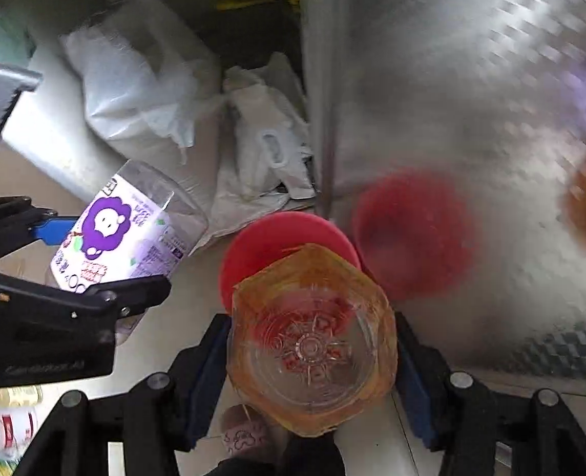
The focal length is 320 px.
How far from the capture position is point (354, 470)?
0.551 meters

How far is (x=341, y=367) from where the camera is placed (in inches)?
3.55

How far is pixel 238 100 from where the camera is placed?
1.467 ft

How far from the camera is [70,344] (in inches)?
3.39

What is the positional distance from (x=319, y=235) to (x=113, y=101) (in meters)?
0.388

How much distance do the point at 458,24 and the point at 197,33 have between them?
0.459 metres

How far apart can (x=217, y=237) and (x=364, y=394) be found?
650 millimetres

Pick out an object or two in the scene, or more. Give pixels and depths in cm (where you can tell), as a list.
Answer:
- empty orange-labelled bottle (313, 346): 9.5 cm
- shiny textured metal cabinet door (513, 95)
- red bin (277, 243): 58.0 cm

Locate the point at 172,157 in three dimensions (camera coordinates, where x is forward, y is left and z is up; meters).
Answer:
(0.463, 0.194, 0.128)

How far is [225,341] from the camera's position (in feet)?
0.339

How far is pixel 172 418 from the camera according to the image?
63 mm

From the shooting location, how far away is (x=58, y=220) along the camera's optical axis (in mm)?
153

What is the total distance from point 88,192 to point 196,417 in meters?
0.439

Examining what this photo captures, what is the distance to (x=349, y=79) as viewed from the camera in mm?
252

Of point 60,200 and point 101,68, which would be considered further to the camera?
point 60,200

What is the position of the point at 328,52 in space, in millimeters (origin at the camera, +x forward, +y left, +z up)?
(258, -31, 177)

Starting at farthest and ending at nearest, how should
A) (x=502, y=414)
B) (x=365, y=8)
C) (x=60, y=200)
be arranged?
(x=60, y=200) → (x=365, y=8) → (x=502, y=414)

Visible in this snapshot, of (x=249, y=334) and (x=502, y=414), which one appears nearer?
(x=502, y=414)
